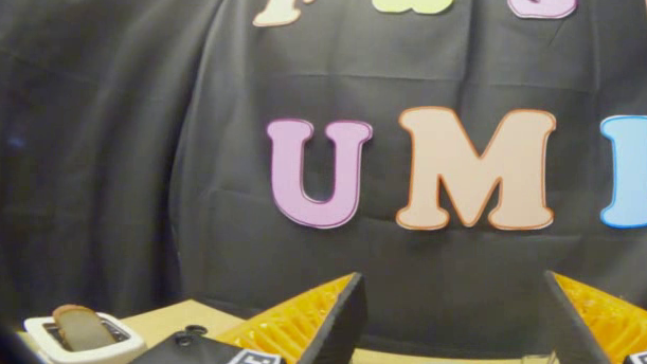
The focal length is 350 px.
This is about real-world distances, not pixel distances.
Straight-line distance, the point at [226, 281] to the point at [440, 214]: 65.4 cm.
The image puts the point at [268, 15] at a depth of 98.6 cm.
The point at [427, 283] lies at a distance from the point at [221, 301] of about 61.7 cm.
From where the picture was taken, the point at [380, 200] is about 77.5 cm away.
